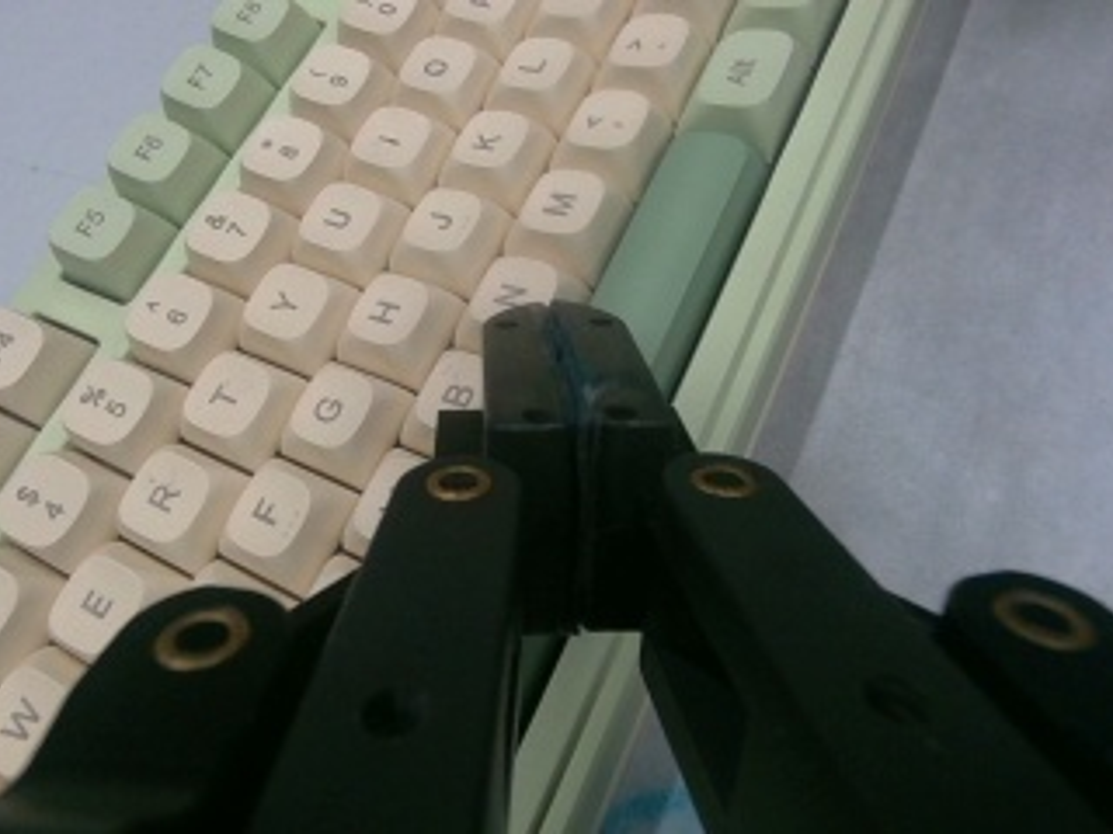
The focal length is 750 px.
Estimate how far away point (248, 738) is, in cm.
5.3
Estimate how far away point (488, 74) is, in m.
0.146
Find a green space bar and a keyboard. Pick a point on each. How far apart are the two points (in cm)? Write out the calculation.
Green space bar: at (673, 255), depth ≈ 11.9 cm
Keyboard: at (401, 165), depth ≈ 13.8 cm
Gap across the image ≈ 5.0 cm
Depth gap = 13.8 - 11.9 = 1.9 cm
Straight-line distance = √(gap across the image² + depth gap²) = √(5.0² + 1.9²) = 5.3 cm
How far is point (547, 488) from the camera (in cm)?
8.3
